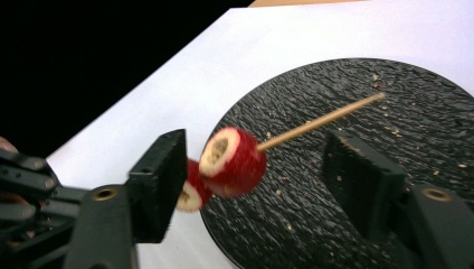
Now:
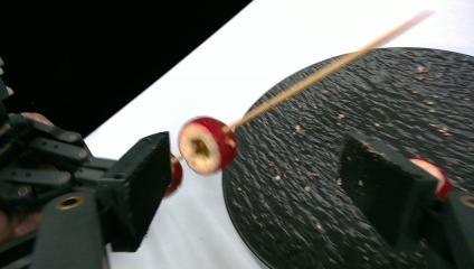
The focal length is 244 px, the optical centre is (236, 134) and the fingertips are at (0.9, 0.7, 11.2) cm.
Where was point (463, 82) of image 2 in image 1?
[410, 89]
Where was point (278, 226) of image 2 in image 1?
[252, 230]
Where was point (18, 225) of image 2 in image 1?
out of view
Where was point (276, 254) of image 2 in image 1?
[250, 257]
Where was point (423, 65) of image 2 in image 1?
[377, 74]
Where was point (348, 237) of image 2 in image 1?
[315, 235]
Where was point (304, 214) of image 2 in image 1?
[276, 217]
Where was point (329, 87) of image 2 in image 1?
[296, 95]
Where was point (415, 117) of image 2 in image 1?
[372, 121]
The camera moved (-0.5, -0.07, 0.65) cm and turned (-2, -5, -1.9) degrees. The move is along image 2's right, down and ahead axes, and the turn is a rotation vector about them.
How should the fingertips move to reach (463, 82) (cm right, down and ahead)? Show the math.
Match in image 1: (410, 89)
Lens distortion: small
Corrected for the turn = (410, 89) rotated by (2, 5, 1.9) degrees = (447, 83)
Disparity in x = 447 - 463 = -16 px
Pixels from centre = 447 - 236 = 211 px
Depth = (focal length * move right - pixels from centre * move ahead) / disparity = (244 * (-0.5) - 211 * 0.65) / (-16) = (-122 - 137.15) / (-16) = -259.15 / (-16) = 16.2 cm
Right of the camera = (x - centre x) * depth / focal length = (463 - 236) * 16.2 / 244 = 15.1 cm
Down from the camera = (y - centre y) * depth / focal length = (82 - 134) * 16.2 / 244 = -3.5 cm
From the fingertips = (right, down, depth) - fingertips = (15.1, -3.5, 16.2) - (0.9, 0.7, 11.2) = (14.2, -4.2, 5.0) cm
Is that point where the fingertips would close? no
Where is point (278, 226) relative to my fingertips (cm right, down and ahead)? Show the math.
Match in image 1: (252, 230)
Lens distortion: small
Corrected for the turn = (252, 230) rotated by (2, 5, 1.9) degrees = (270, 222)
Disparity in x = 270 - 278 = -8 px, too small to triangulate
Depth by eye ~ 16.5 cm
Right of the camera = (x - centre x) * depth / focal length = (278 - 236) * 16.5 / 244 = 2.8 cm
Down from the camera = (y - centre y) * depth / focal length = (226 - 134) * 16.5 / 244 = 6.2 cm
From the fingertips = (right, down, depth) - fingertips = (2.8, 6.2, 16.5) - (0.9, 0.7, 11.2) = (1.9, 5.5, 5.3) cm
Is that point where the fingertips would close? no
